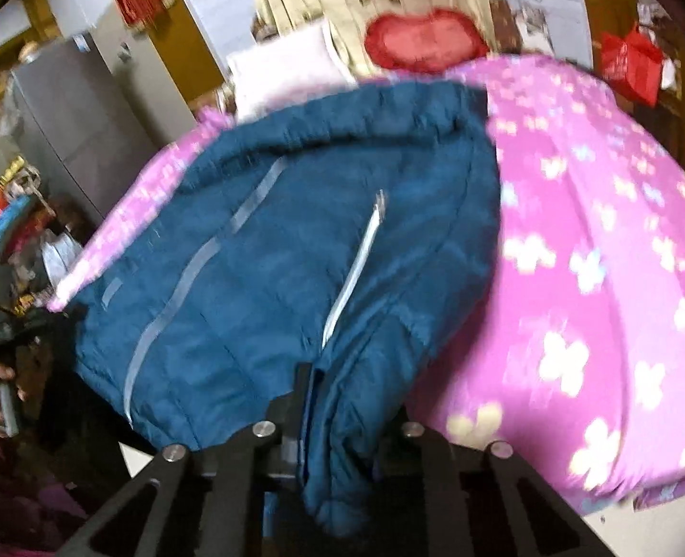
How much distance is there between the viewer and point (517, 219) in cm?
22.2

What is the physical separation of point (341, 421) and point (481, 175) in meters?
0.243

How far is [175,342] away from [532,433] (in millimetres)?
261

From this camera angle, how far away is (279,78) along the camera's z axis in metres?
0.797

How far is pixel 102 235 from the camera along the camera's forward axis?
64.0cm

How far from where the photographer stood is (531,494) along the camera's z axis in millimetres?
46

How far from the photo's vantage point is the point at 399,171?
0.907 feet

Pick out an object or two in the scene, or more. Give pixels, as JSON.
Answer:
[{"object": "grey cabinet", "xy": [82, 113]}, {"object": "blanket", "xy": [607, 281]}]

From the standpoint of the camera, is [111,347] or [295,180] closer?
[111,347]

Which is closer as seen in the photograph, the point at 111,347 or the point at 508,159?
the point at 111,347

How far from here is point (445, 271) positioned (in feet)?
0.500

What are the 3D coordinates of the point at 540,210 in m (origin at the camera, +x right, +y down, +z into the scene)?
(0.183, -0.066, 0.221)

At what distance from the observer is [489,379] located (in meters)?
0.153

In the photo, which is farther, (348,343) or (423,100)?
(423,100)

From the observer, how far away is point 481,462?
0.064m

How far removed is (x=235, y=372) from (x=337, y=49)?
1.120 meters

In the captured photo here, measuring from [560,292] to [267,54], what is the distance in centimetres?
112.1

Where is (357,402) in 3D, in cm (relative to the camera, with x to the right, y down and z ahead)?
(0.5, 4.1, 9.1)
